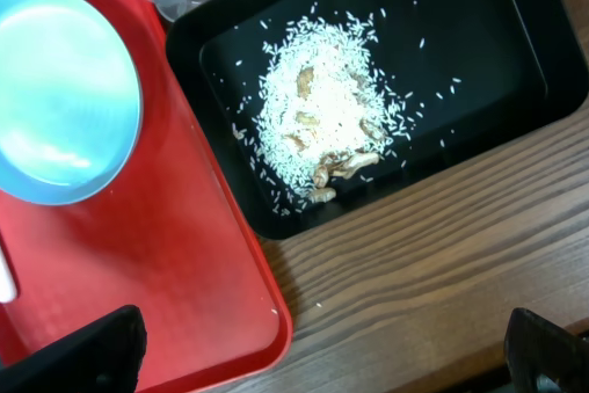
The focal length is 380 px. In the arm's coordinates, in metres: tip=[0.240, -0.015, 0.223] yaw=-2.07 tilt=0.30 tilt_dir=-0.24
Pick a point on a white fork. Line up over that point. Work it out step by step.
White fork: pixel (1, 285)
Going straight down, the gripper lands at: (347, 190)
Offset right in the image: about -0.342 m
Offset up in the image: about -0.102 m
Image right, in the arm's axes = (cos(yaw), sin(yaw)) = (cos(-2.07), sin(-2.07)) = (-0.479, -0.878)
Image up, in the arm's axes = (-sin(yaw), cos(yaw)) = (0.878, -0.479)
Move = offset right * image right + offset up * image up = -0.342 * (-0.479, -0.878) + (-0.102) * (0.878, -0.479) = (0.074, 0.349) m
Goal = tip + move = (0.240, -0.015) + (0.074, 0.349) = (0.314, 0.334) m
Length of the move = sqrt(0.074^2 + 0.349^2) = 0.357 m
Lined up to begin with (within 0.02 m)? 0.357 >= 0.02, so no
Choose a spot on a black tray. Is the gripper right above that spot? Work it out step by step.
Black tray: pixel (492, 23)
Going straight down, the gripper lands at: (347, 190)
Offset right in the image: about 0.111 m
Offset up in the image: about 0.132 m
Image right, in the arm's axes = (cos(yaw), sin(yaw)) = (cos(-2.07), sin(-2.07)) = (-0.479, -0.878)
Image up, in the arm's axes = (-sin(yaw), cos(yaw)) = (0.878, -0.479)
Move = offset right * image right + offset up * image up = 0.111 * (-0.479, -0.878) + 0.132 * (0.878, -0.479) = (0.063, -0.161) m
Goal = tip + move = (0.240, -0.015) + (0.063, -0.161) = (0.303, -0.176) m
Length of the move = sqrt(0.063^2 + (-0.161)^2) = 0.173 m
Lined up (within 0.02 m)? 0.173 >= 0.02, so no
